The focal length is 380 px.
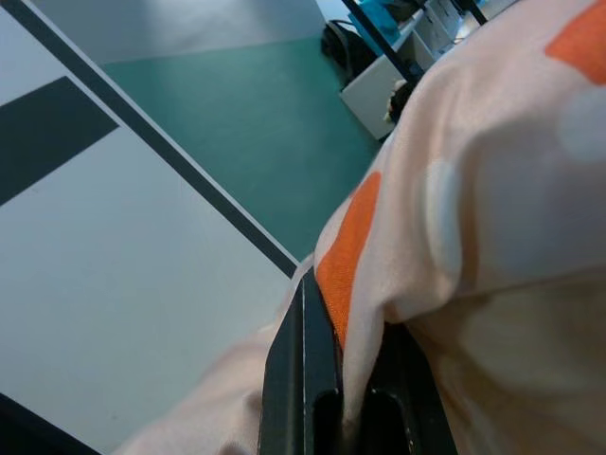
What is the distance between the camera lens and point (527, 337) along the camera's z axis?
8.1 centimetres

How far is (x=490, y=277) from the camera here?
72 mm

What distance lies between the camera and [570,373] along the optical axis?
8.3 centimetres

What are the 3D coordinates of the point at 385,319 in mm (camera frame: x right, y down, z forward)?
(15, 17, 69)

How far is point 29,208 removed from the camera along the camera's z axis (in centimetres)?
108.0

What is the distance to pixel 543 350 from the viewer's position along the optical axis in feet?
0.27

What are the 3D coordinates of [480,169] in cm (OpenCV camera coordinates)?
(3.0, -1.0, 6.4)

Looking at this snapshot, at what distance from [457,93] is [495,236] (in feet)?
0.09

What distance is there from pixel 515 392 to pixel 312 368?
53mm

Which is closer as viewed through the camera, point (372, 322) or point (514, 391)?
point (372, 322)

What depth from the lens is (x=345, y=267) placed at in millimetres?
77

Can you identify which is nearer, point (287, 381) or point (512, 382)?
point (287, 381)

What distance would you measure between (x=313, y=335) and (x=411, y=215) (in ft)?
0.09

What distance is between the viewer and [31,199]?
3.578 ft

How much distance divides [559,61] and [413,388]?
0.06 metres

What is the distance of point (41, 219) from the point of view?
1.09 m

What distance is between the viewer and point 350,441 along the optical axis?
2.47 inches

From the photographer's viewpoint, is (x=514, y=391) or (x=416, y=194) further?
(x=514, y=391)

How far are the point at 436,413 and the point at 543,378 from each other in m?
0.04

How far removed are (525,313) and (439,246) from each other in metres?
0.03

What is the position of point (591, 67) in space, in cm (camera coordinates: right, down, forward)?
(4.6, -2.6, 6.1)
